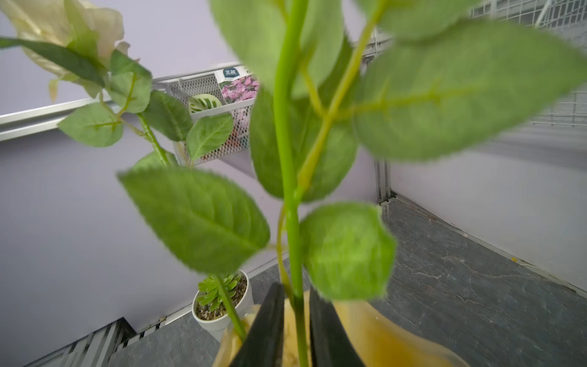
1. Lateral offset, tool tip to the small white pot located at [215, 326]? Tell me briefly.
About 11.6 cm to the left, I think.
2. How far forward along the tool axis does the small white pot sit relative to the gripper's fingertips? Tell me briefly.
Approximately 11.3 cm.
